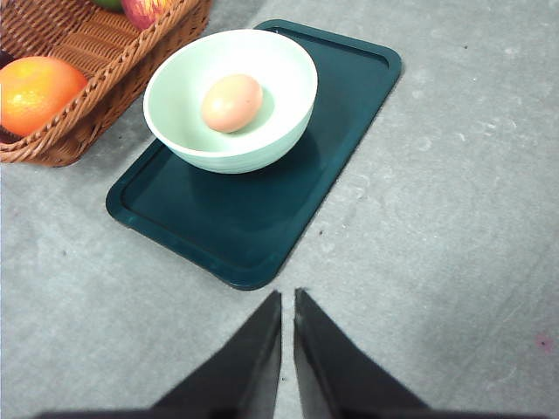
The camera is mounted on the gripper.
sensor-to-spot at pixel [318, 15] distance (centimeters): 43.2
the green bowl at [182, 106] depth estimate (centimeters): 32.1
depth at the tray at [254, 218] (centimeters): 31.0
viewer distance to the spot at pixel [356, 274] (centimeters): 28.3
